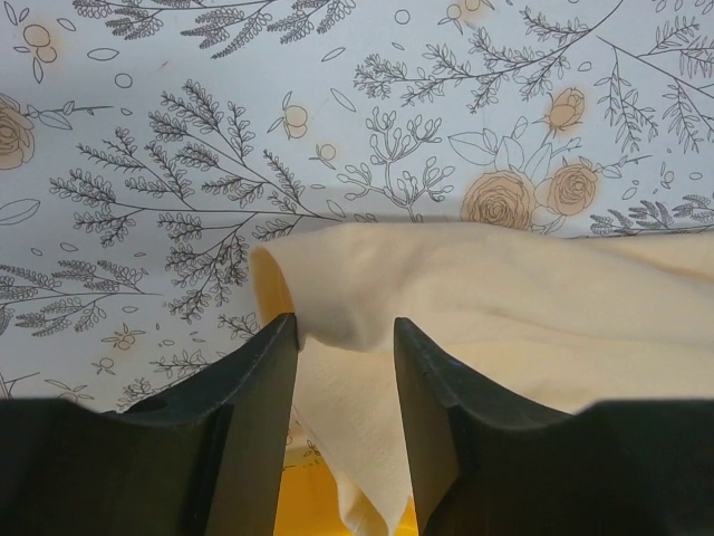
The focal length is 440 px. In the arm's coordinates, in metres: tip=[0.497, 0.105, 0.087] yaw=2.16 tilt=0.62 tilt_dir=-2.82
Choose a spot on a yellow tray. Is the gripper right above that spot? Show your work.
Yellow tray: at (308, 513)
Going straight down, the gripper lands at: (336, 307)
Offset right in the image ≈ -0.012 m
Offset up in the image ≈ -0.111 m
Image right, in the arm's axes = (cos(yaw), sin(yaw)) = (cos(2.16), sin(2.16)) = (-0.556, 0.831)
Image up, in the arm's axes = (-sin(yaw), cos(yaw)) = (-0.831, -0.556)
Move = offset right × image right + offset up × image up = -0.012 × (-0.556, 0.831) + (-0.111) × (-0.831, -0.556) = (0.099, 0.052) m
Target = tip + move = (0.497, 0.105) + (0.099, 0.052) = (0.596, 0.157) m
Length of the move = √(0.099² + 0.052²) = 0.112 m
Lined up (within 0.02 m)? 0.112 ≥ 0.02, so no
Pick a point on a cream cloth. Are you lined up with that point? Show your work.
Cream cloth: at (573, 323)
Going straight down, the gripper lands at: (336, 307)
Offset right in the image ≈ 0.125 m
Offset up in the image ≈ -0.027 m
Image right, in the arm's axes = (cos(yaw), sin(yaw)) = (cos(2.16), sin(2.16)) = (-0.556, 0.831)
Image up, in the arm's axes = (-sin(yaw), cos(yaw)) = (-0.831, -0.556)
Move = offset right × image right + offset up × image up = 0.125 × (-0.556, 0.831) + (-0.027) × (-0.831, -0.556) = (-0.047, 0.119) m
Target = tip + move = (0.497, 0.105) + (-0.047, 0.119) = (0.450, 0.224) m
Length of the move = √((-0.047)² + 0.119²) = 0.128 m
Lined up (within 0.02 m)? 0.128 ≥ 0.02, so no
